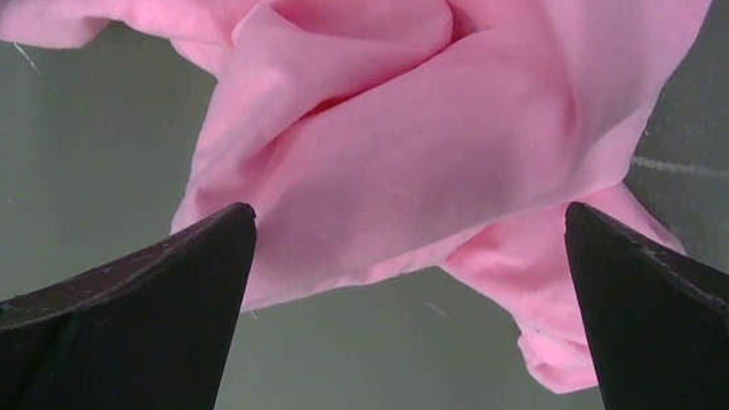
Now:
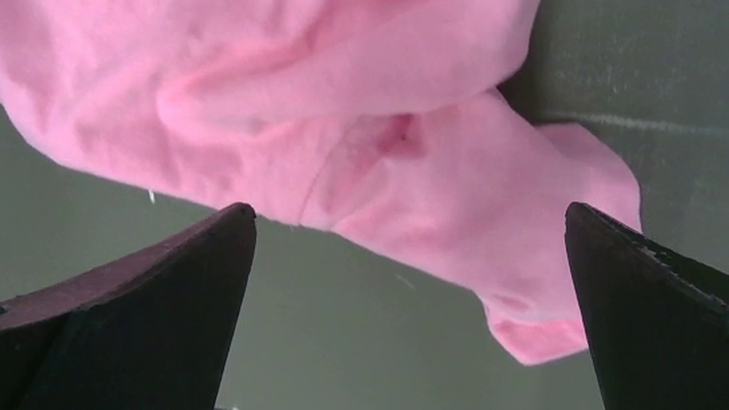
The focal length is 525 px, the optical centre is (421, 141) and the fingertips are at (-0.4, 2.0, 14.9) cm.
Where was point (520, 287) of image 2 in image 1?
[556, 319]
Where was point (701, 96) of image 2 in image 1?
out of view
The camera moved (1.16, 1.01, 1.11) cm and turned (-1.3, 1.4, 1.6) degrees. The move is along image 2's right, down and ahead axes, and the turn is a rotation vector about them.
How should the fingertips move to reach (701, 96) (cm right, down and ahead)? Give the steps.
In image 1: out of view, so can't triangulate
Estimated depth ≈ 21.6 cm
Right of the camera = (x - centre x) · depth / focal length = (701 - 421) · 21.6 / 525 = 11.5 cm
Down from the camera = (y - centre y) · depth / focal length = (96 - 141) · 21.6 / 525 = -1.9 cm
Offset = (right, down, depth) - fingertips = (11.5, -1.9, 21.6) - (-0.4, 2.0, 14.9) = (11.9, -3.9, 6.7) cm
Is that point where the fingertips would close? no
